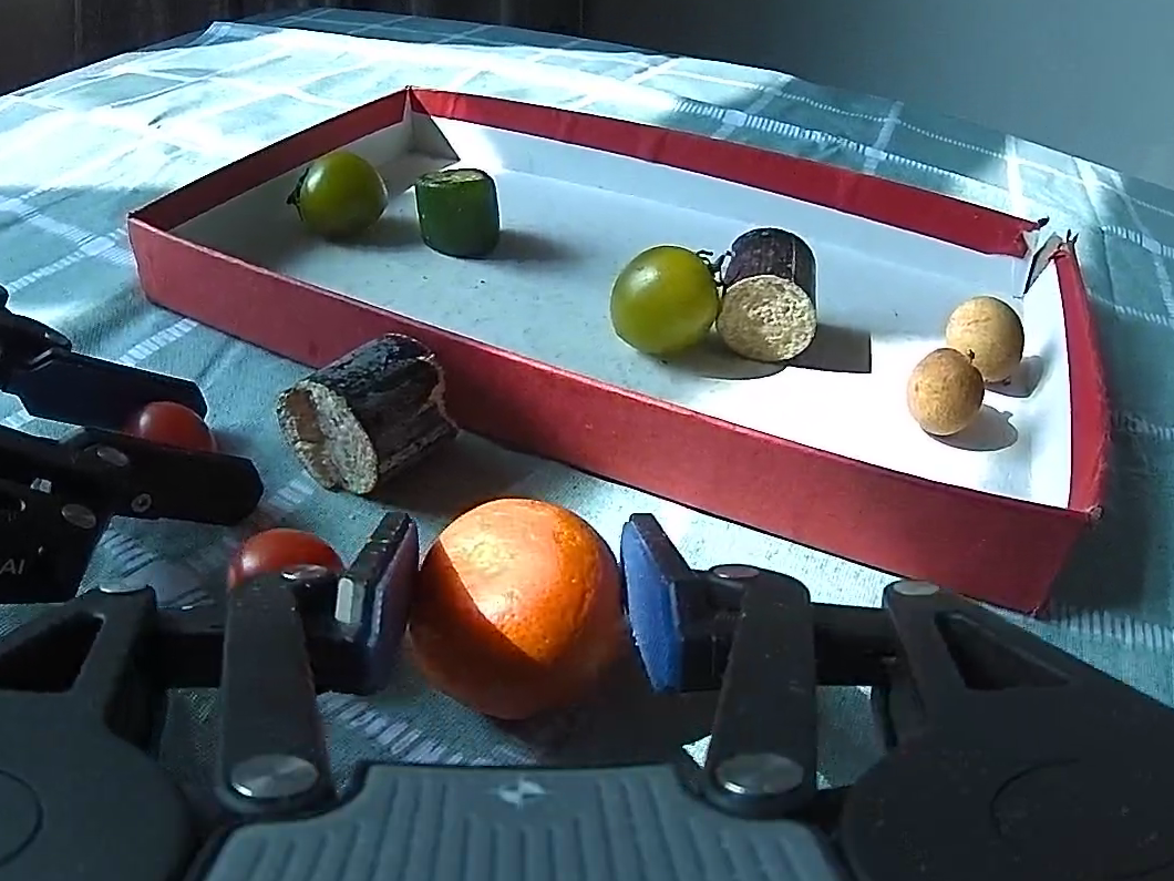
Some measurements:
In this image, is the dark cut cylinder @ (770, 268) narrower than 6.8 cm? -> Yes.
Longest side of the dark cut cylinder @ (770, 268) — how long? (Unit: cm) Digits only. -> 5
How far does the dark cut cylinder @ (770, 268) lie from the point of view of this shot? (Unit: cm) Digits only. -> 26
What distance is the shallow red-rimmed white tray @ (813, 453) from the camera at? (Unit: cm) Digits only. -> 18
